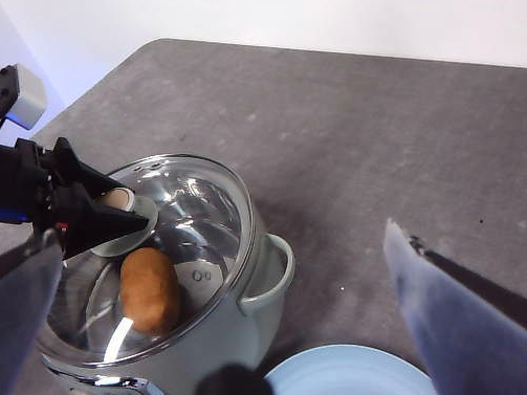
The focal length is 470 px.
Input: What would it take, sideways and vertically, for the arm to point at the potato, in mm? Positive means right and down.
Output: [-73, 210]
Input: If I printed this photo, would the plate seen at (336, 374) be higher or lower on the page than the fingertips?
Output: lower
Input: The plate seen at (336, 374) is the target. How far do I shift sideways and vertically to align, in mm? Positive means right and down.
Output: [101, 274]
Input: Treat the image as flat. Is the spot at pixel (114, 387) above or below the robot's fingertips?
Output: below
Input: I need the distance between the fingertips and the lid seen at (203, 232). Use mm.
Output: 412
